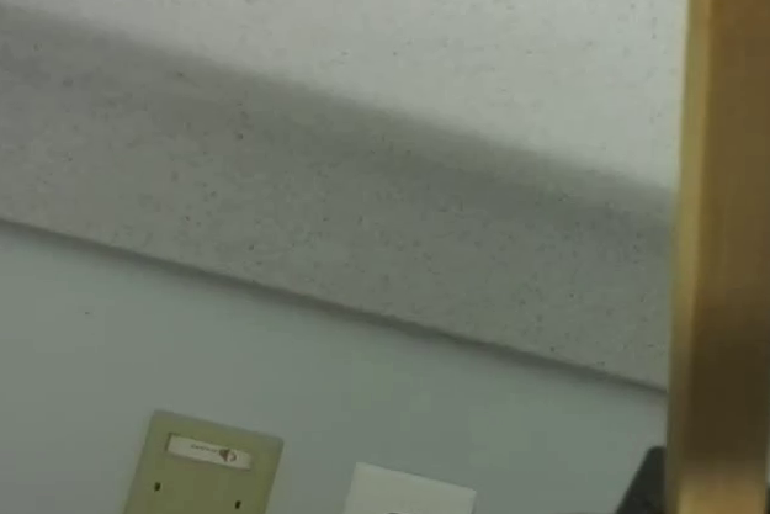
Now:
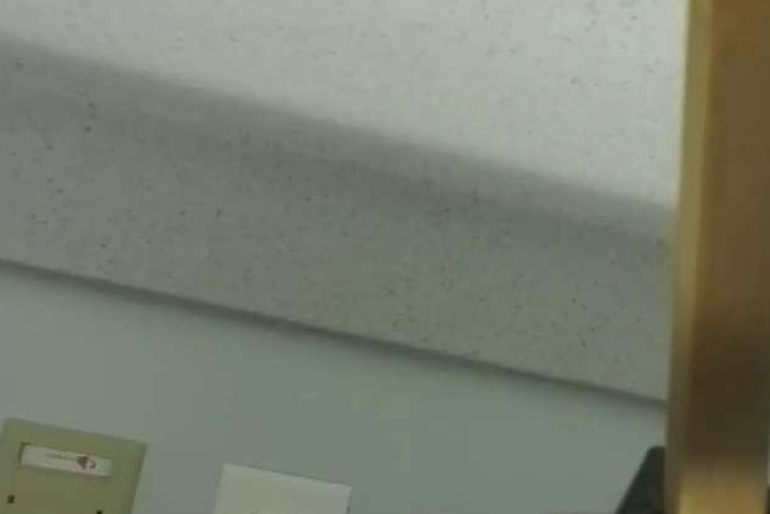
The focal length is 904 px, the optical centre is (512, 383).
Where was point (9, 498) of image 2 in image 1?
[155, 486]
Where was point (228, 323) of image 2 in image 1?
[363, 326]
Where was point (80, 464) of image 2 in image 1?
[222, 456]
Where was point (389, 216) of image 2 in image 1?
[521, 227]
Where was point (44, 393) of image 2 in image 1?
[191, 387]
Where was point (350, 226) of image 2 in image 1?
[483, 235]
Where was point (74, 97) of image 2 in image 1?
[230, 106]
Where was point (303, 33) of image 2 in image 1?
[466, 49]
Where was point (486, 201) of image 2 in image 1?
[614, 215]
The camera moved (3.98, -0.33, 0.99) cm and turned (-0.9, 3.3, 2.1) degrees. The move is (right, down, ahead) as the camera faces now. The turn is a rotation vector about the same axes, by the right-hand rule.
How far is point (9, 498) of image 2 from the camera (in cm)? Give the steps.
Same point in image 1: (155, 486)
Lens distortion: small
With the camera's turn undone = (155, 486) rotated by (0.9, -3.3, -2.1) degrees = (98, 488)
Parallax in x = 98 − 9 = 89 px
Pixels from centre = 98 − 512 = -414 px
Depth = (focal length × move right − pixels from centre × move ahead) / parallax = (904 × 3.98 − (-414) × 0.99) / 89 = (3597.92 − (-409.86)) / 89 = 4007.78 / 89 = 45.0 cm
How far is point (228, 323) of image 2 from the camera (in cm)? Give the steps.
Same point in image 1: (363, 326)
Lens distortion: small
With the camera's turn undone = (363, 326) rotated by (0.9, -3.3, -2.1) degrees = (306, 318)
Parallax in x = 306 − 228 = 78 px
Pixels from centre = 306 − 512 = -206 px
Depth = (focal length × move right − pixels from centre × move ahead) / parallax = (904 × 3.98 − (-206) × 0.99) / 78 = (3597.92 − (-203.94)) / 78 = 3801.86 / 78 = 48.7 cm
